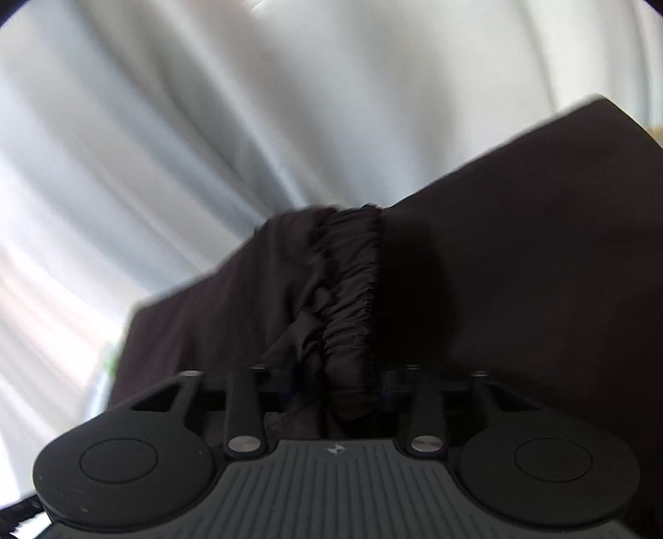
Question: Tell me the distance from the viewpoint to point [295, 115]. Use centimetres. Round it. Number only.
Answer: 33

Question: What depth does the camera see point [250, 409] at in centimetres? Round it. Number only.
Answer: 7

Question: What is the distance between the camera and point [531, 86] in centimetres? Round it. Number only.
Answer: 25

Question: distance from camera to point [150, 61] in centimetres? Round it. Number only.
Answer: 25

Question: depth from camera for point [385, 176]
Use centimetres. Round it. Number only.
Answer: 38

